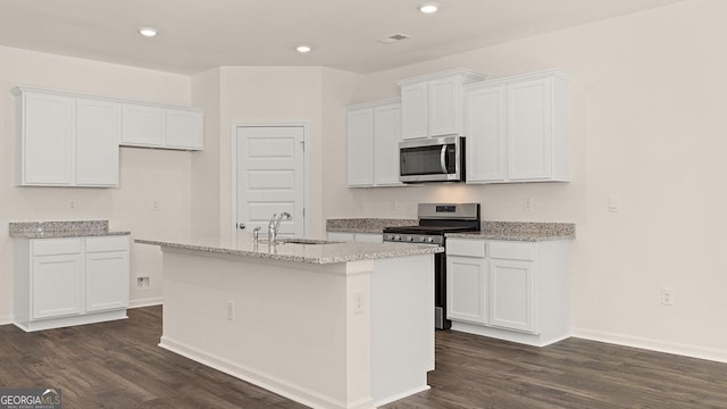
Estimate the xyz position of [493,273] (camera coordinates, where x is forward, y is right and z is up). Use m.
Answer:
(5.06, 1.12, -0.59)

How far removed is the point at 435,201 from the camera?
20.6 ft

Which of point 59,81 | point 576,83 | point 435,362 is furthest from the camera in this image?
point 59,81

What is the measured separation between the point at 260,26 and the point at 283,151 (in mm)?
1769

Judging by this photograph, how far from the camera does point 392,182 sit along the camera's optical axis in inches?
251

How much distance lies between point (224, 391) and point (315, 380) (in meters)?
0.64

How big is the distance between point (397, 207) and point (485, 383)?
316 centimetres

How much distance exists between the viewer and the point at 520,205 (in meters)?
5.53

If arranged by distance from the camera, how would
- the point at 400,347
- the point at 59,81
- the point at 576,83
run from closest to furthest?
1. the point at 400,347
2. the point at 576,83
3. the point at 59,81

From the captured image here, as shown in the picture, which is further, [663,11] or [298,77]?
[298,77]

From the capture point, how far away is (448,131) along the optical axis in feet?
18.6

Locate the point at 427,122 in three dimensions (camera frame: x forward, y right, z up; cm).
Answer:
(582, 64, 82)

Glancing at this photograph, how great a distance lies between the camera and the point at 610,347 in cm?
478

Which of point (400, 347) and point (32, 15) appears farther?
point (32, 15)

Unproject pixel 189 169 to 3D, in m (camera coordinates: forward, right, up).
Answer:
(7.13, -2.11, 0.42)

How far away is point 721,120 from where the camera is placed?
4.37 metres

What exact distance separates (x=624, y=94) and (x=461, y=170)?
1.55m

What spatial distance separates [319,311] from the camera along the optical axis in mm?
3381

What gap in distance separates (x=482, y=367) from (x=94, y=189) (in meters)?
4.53

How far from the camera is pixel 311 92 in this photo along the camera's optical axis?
22.0 feet

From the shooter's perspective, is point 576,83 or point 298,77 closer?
point 576,83

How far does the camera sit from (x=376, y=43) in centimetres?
573

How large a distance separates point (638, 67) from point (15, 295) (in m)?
6.12
